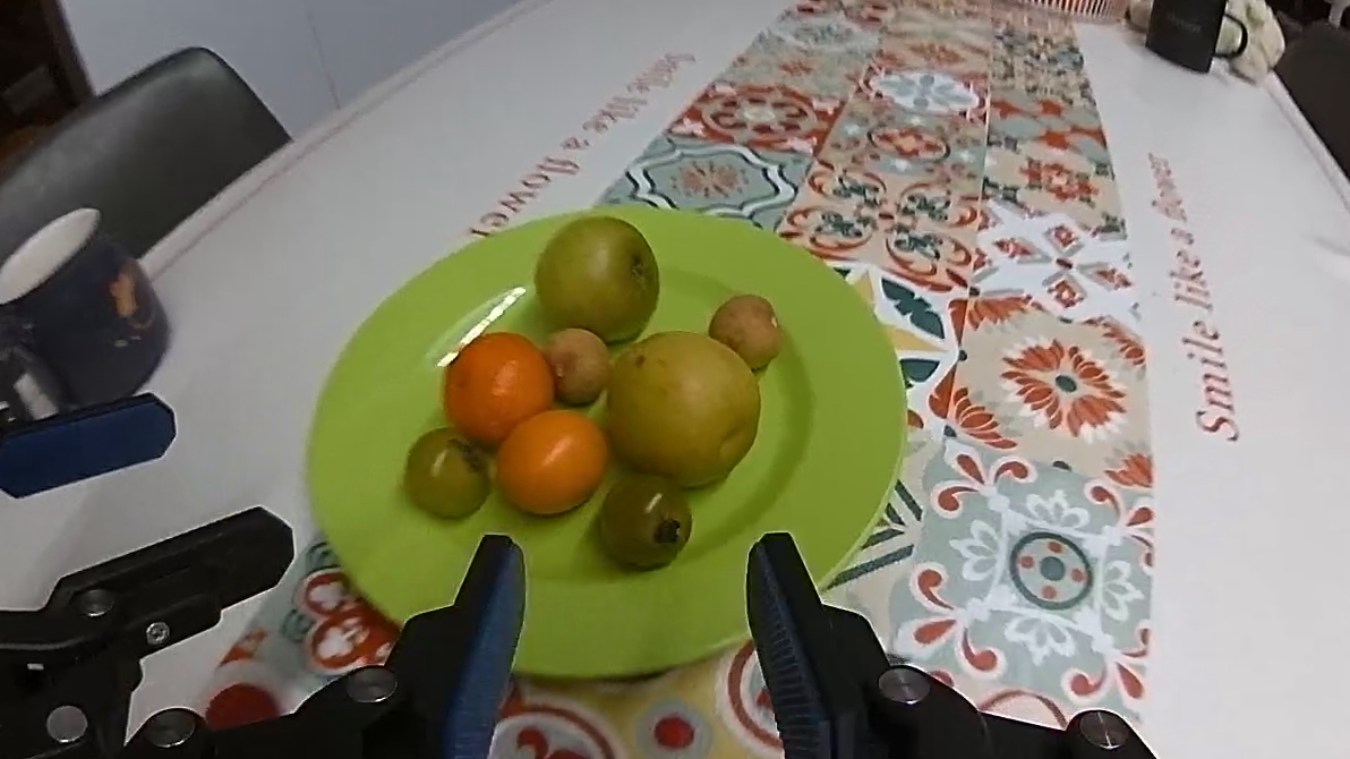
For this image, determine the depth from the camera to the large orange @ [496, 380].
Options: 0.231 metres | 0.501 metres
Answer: 0.231 metres
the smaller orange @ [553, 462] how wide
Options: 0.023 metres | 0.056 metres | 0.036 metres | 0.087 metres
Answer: 0.036 metres
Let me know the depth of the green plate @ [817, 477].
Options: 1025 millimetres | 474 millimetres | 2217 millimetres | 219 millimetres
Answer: 219 millimetres
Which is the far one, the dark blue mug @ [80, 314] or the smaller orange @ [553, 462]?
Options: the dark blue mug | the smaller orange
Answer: the dark blue mug
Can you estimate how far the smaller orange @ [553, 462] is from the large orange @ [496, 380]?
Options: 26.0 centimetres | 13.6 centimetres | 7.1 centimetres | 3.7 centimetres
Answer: 3.7 centimetres
